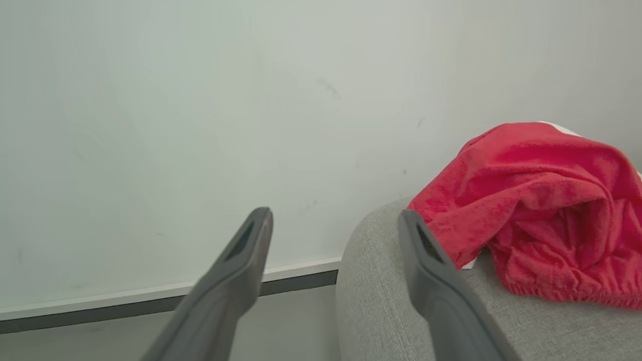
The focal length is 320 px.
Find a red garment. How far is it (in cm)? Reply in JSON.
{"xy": [539, 194], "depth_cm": 19.2}
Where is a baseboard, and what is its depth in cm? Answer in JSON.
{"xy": [277, 273], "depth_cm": 67.2}
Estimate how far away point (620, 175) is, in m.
0.212
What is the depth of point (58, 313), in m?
0.654
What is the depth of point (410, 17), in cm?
49.0
